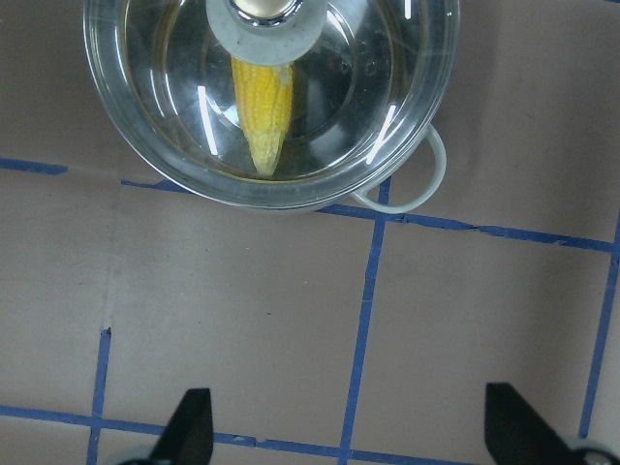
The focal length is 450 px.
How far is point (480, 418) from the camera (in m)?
0.449
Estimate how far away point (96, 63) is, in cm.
28.4
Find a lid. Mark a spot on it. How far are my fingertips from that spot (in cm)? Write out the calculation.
Where the fingertips would meet: at (345, 394), depth ~ 16.0 cm
Lid: at (369, 81), depth ~ 38.3 cm
Forward = object depth - fingertip depth = 38.3 - 16.0 = 22.3 cm
Right of the fingertips ~ 3.7 cm
Down from the fingertips ~ -18.6 cm
Straight-line distance = sqrt(forward**2 + right**2 + down**2) = sqrt(22.3**2 + 3.7**2 + (-18.6)**2) = 29.3 cm
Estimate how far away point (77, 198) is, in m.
0.429
